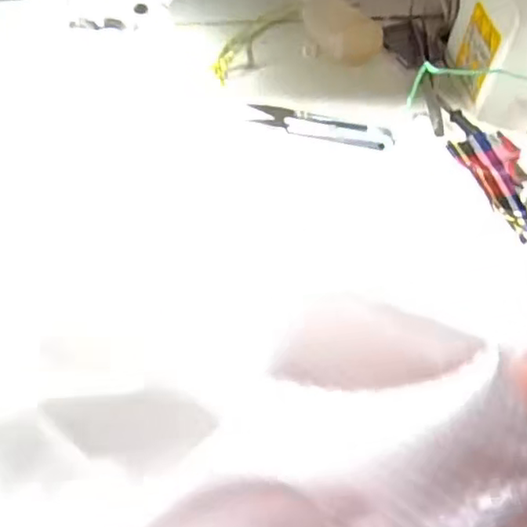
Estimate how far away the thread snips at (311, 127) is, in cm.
41.2
